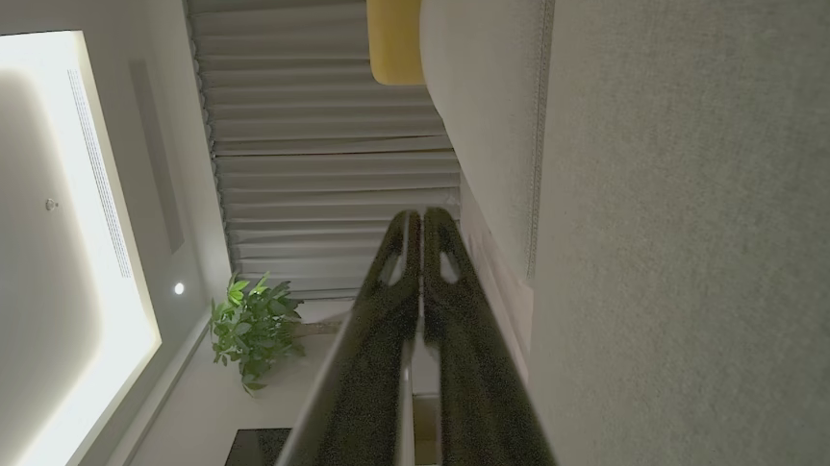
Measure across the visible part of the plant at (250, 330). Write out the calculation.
True size ≈ 68.8 cm
Opposite edges: (215, 359), (291, 298)
Size in the image = sqrt((291 - 215)^2 + (359 - 298)^2) = 97 px
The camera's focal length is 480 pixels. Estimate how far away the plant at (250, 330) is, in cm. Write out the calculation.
Distance from the camera = focal length * true size / size in the image = 480 * 68.8 / 97 = 340.5 cm
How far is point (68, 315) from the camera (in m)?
2.362
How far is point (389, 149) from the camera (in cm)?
393.3
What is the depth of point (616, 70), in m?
0.248
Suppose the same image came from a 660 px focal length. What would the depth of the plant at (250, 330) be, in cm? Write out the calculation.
Distance from the camera = focal length * true size / size in the image = 660 * 68.8 / 97 = 468.1 cm
